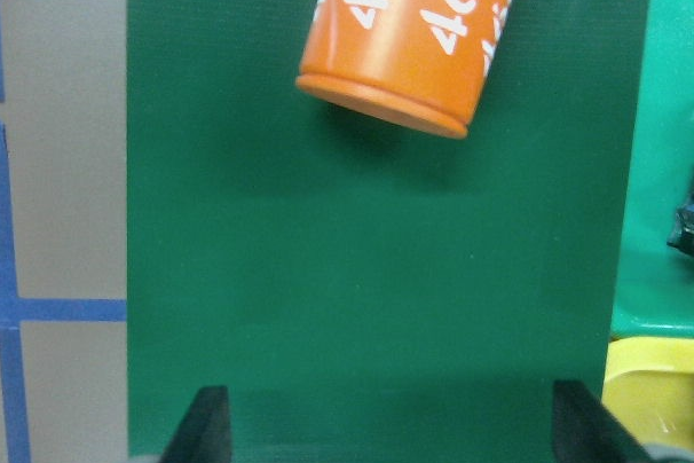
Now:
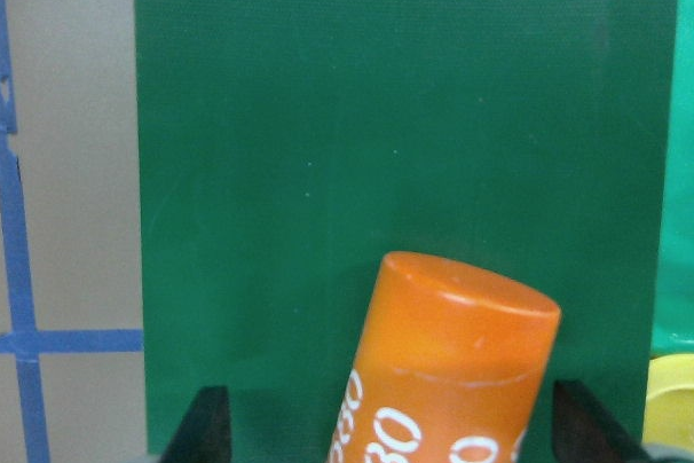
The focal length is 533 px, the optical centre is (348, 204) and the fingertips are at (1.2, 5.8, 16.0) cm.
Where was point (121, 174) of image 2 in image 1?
[108, 147]
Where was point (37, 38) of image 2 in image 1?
[27, 8]
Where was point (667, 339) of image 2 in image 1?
[629, 323]
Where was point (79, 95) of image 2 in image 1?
[68, 66]
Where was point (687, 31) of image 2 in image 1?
[660, 25]
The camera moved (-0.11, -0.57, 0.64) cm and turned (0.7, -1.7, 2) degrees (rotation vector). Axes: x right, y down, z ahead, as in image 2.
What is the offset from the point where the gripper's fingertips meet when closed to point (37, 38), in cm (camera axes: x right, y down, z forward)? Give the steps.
Same point in image 1: (27, 8)
Lens distortion: small
Corrected for the turn = (27, 8) rotated by (-0.7, 1.7, -2) degrees = (43, 29)
Parallax in y = 29 - 38 = -9 px, too small to triangulate
Depth by eye: about 21.1 cm
Right of the camera = (x - centre x) * depth / focal length = (37 - 348) * 21.1 / 533 = -12.3 cm
Down from the camera = (y - centre y) * depth / focal length = (38 - 204) * 21.1 / 533 = -6.6 cm
Offset = (right, down, depth) - fingertips = (-12.3, -6.6, 21.1) - (1.2, 5.8, 16.0) = (-13.5, -12.4, 5.1) cm
Between the fingers? no
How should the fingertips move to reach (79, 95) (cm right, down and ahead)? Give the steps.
Same point in image 1: (68, 66)
Lens distortion: small
Corrected for the turn = (68, 66) rotated by (-0.7, 1.7, -2) degrees = (84, 84)
Parallax in y = 84 - 95 = -11 px
Pixels from centre = 84 - 204 = -120 px
Depth = (focal length * move down - pixels from centre * move ahead) / parallax = (533 * (-0.57) - (-120) * 0.64) / (-11) = (-303.81 - (-76.8)) / (-11) = -227.01 / (-11) = 20.6 cm
Right of the camera = (x - centre x) * depth / focal length = (79 - 348) * 20.6 / 533 = -10.4 cm
Down from the camera = (y - centre y) * depth / focal length = (95 - 204) * 20.6 / 533 = -4.2 cm
Offset = (right, down, depth) - fingertips = (-10.4, -4.2, 20.6) - (1.2, 5.8, 16.0) = (-11.6, -10.0, 4.6) cm
Between the fingers? no
